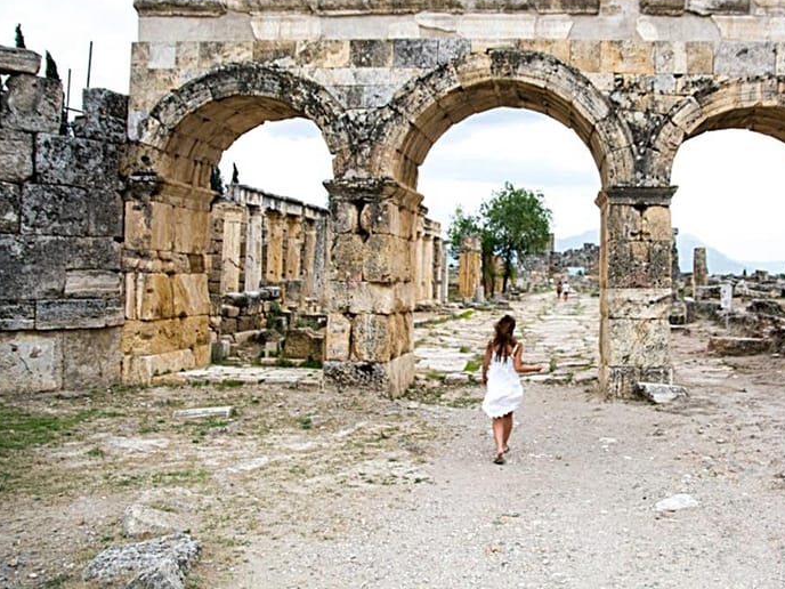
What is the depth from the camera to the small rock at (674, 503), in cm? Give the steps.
Edge pixels: (654, 510), (697, 499)
Real span across the line of sight ≈ 28.3 cm
Span in pixels = √((697 - 654)² + (510 - 499)²) = 44 px
Focal length ≈ 800 px
Distance = focal length × real span / span in pixels = 800 × 28.3 / 44 = 514.5 cm
